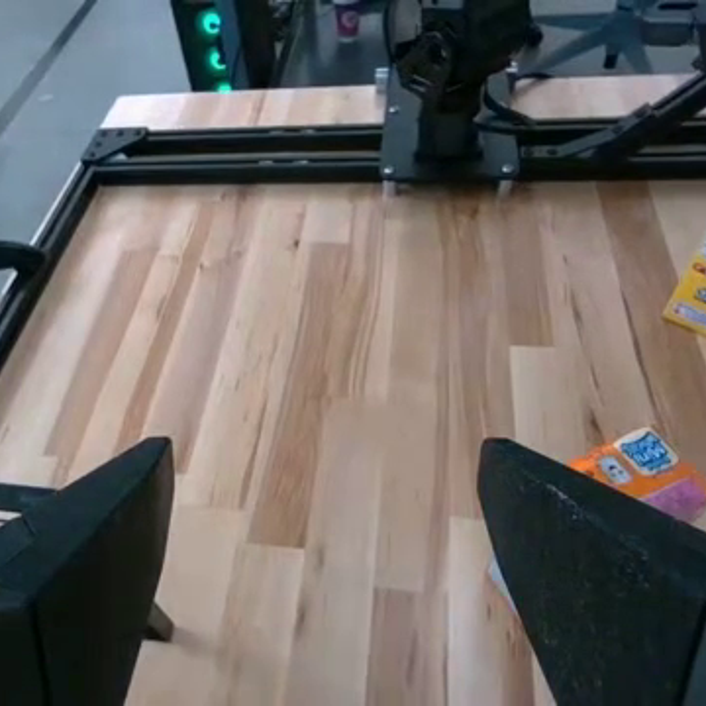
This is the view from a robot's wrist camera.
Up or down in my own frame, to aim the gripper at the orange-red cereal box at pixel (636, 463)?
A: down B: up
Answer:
A
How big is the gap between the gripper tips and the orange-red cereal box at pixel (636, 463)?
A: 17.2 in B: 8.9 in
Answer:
B
